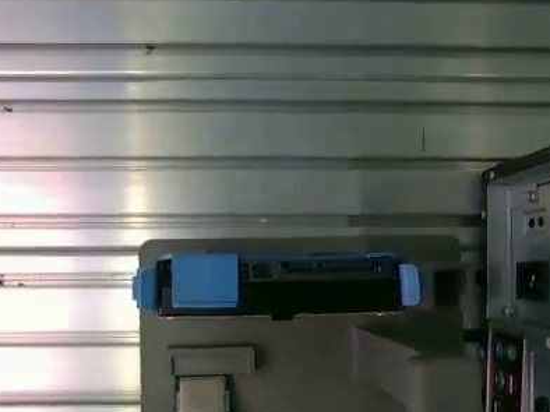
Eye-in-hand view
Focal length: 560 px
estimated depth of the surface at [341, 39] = 40.3cm
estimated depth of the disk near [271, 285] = 22.2cm
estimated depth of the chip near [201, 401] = 34.7cm
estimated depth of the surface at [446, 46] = 41.0cm
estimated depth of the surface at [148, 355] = 35.5cm
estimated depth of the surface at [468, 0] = 41.9cm
